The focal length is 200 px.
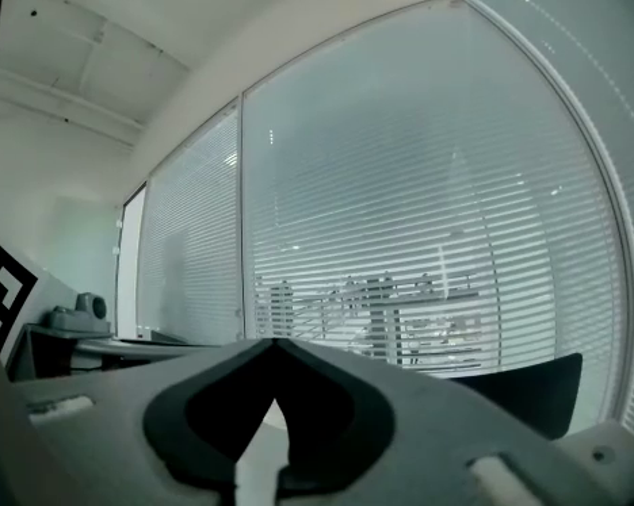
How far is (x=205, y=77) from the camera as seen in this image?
111.1 centimetres

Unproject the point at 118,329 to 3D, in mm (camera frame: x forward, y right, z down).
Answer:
(1334, -1832, 798)

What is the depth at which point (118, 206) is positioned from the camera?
5.247 feet

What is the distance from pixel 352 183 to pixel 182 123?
4.745ft

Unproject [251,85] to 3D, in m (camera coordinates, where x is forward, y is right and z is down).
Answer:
(0.816, -0.306, -0.867)

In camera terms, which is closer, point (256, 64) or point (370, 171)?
point (370, 171)

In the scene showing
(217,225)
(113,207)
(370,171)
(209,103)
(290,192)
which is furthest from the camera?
(113,207)

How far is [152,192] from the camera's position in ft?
3.94

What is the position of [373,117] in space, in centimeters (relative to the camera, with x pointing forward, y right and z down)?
(54.9, 18.6, -40.6)

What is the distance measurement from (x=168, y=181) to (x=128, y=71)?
1.59 metres

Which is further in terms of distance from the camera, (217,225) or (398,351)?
(217,225)

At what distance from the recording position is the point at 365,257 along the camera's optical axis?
52.9cm

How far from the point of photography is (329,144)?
606 mm

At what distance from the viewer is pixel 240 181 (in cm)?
76.6

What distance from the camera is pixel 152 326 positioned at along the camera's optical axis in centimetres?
97.0

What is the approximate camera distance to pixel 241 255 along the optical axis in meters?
0.71

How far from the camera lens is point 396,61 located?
20.43 inches

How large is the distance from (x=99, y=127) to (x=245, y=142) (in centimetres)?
244.4

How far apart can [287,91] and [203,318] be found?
41.63 inches

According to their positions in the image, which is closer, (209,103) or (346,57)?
(346,57)

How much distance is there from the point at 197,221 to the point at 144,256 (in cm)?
69.7

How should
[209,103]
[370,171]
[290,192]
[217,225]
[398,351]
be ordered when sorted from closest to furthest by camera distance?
1. [398,351]
2. [370,171]
3. [290,192]
4. [217,225]
5. [209,103]

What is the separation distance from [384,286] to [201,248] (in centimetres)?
76.9
